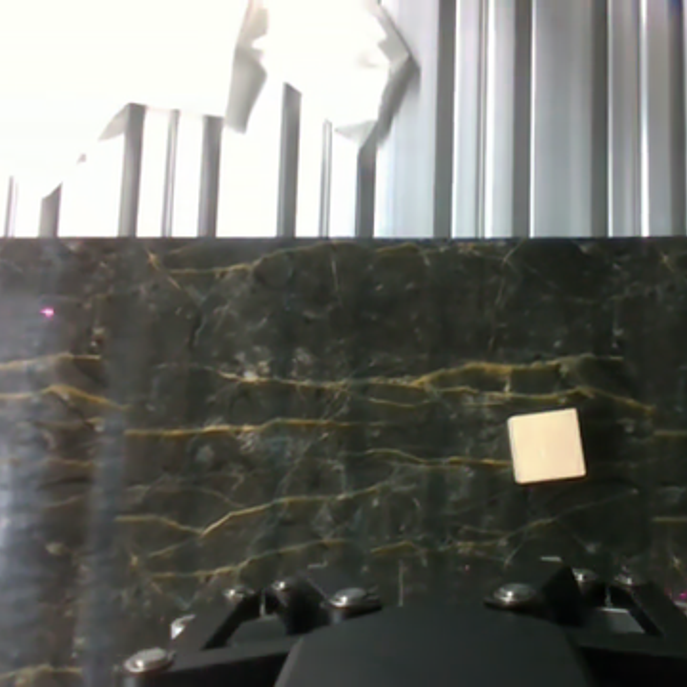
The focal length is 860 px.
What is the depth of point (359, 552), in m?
0.41
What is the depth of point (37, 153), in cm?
44.2
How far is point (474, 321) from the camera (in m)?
0.43
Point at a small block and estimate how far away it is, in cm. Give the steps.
Position in the image: (546, 439)
Endpoints: (542, 412), (551, 480)
Span in pixels = sqrt((551 - 542)^2 + (480 - 412)^2) = 69 px
Actual span: about 3.1 cm
Distance from the camera = focal length * actual span / span in pixels = 860 * 3.1 / 69 = 38.6 cm
